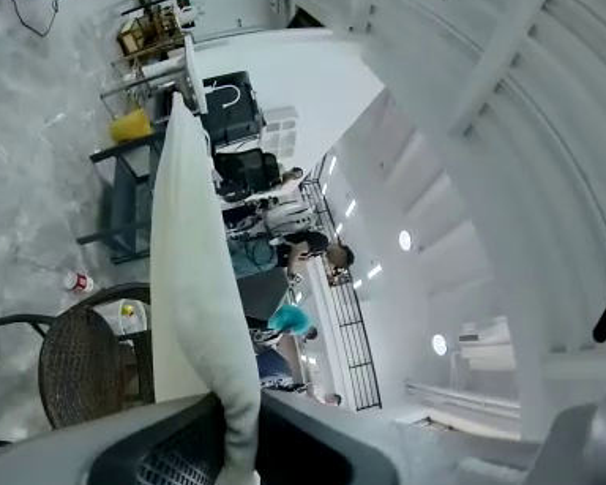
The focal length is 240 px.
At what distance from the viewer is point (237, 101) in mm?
2462

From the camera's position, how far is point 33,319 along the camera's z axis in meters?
0.339

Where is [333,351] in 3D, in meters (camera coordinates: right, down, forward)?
(0.980, 3.076, 6.499)

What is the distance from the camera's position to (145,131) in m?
1.626

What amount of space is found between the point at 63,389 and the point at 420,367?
7808 mm

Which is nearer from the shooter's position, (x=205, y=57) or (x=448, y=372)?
(x=205, y=57)

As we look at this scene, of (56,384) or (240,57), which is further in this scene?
(240,57)

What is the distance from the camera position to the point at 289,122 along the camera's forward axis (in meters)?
4.122

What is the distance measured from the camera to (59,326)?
1.231 ft

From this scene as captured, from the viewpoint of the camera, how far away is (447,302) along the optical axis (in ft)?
19.728

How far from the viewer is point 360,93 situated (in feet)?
13.386

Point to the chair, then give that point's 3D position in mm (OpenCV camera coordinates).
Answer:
(79, 364), at (-592, 323, 407)

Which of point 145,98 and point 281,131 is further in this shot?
point 281,131

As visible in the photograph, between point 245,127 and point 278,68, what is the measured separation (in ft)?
3.685

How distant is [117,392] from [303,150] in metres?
5.253

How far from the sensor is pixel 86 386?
400 millimetres

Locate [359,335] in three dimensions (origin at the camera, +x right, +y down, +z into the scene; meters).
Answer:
(1.742, 2.702, 6.849)

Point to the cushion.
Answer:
(190,240)

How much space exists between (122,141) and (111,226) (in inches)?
40.23
